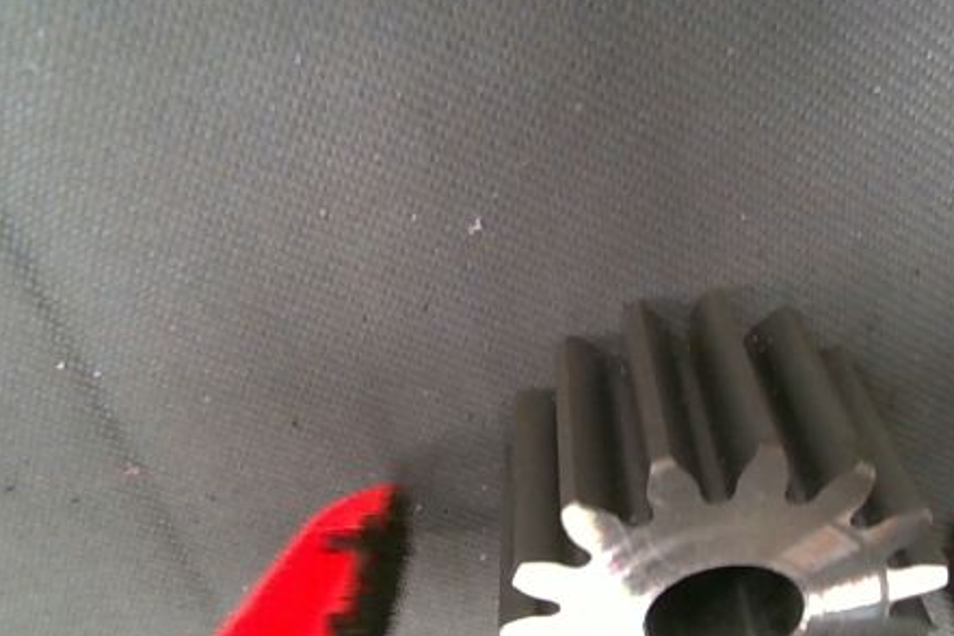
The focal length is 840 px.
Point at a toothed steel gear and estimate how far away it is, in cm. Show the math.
Location: (719, 524)
Opposite edges: (500, 624), (885, 431)
Size in the image = √((885 − 500)² + (624 − 431)²) = 431 px
Physical size ≈ 4.1 cm
Depth = focal length × physical size / size in the image = 840 × 4.1 / 431 = 8.0 cm
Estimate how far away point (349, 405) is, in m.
0.091
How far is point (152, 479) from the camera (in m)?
0.095
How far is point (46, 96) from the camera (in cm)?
7.1
